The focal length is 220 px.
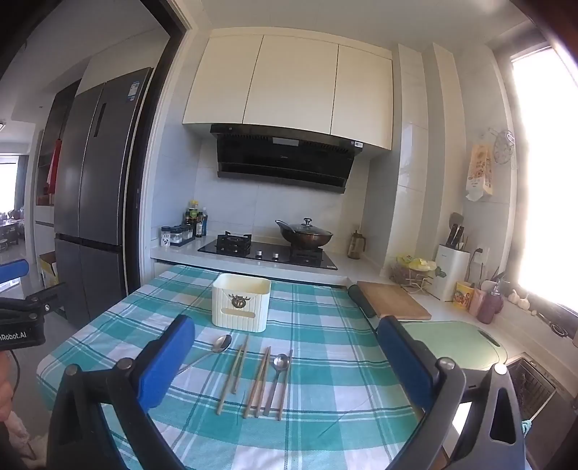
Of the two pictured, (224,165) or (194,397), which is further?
(224,165)

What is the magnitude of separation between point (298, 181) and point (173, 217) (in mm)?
858

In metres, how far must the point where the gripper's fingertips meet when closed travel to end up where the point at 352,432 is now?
0.361

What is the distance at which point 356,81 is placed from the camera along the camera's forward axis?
1025mm

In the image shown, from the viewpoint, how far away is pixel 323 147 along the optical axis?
1.231 m

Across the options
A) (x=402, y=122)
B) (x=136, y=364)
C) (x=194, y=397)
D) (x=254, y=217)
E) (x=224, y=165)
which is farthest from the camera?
(x=254, y=217)

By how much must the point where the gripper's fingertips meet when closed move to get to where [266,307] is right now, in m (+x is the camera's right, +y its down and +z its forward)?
(-0.055, 0.123, 0.470)

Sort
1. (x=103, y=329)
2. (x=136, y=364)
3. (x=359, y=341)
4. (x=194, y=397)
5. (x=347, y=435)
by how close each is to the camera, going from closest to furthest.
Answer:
(x=136, y=364)
(x=347, y=435)
(x=194, y=397)
(x=103, y=329)
(x=359, y=341)

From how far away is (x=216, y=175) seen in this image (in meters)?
1.509

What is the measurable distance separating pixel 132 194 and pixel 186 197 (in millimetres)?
525

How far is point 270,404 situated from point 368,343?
37.4cm

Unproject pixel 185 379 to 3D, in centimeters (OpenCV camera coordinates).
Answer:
(-21.0, 27.0, 37.4)

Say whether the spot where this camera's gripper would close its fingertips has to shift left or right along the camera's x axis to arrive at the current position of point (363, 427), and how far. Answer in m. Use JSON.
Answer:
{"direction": "right", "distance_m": 0.148}

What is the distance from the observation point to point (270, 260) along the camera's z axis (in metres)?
1.150

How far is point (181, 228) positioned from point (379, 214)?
119.2 centimetres

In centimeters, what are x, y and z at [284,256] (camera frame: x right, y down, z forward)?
(-0.8, 3.8, 127.9)

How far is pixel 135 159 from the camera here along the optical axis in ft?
2.817

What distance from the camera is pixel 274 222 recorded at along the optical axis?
1.592 meters

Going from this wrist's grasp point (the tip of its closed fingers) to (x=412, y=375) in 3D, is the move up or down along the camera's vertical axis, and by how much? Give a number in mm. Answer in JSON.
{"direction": "down", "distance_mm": 18}

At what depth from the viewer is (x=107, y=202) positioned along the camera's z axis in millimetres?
913

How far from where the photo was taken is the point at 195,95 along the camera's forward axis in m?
1.038

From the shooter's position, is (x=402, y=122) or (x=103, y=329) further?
(x=402, y=122)

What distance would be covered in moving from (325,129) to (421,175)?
0.604 m

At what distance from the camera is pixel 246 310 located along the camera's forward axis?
0.589 m

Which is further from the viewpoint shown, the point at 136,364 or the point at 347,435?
the point at 347,435

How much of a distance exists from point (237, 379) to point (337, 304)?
0.564 m

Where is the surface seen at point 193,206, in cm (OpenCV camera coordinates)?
(-64.9, -30.3, 145.3)
